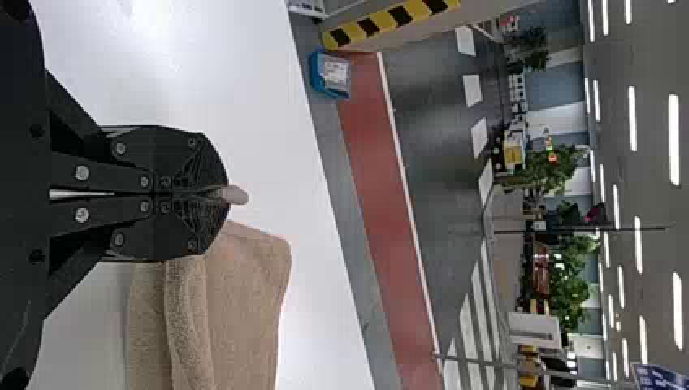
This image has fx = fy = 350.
| the surface at (221, 80) range from camera (meters) | 0.39 |
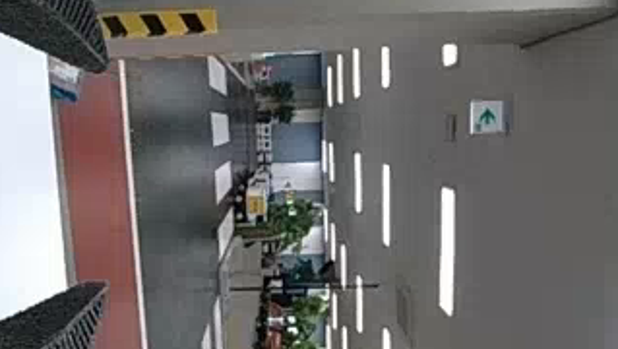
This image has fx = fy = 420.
| the surface at (279, 163) range from camera (meters) | 11.61 |
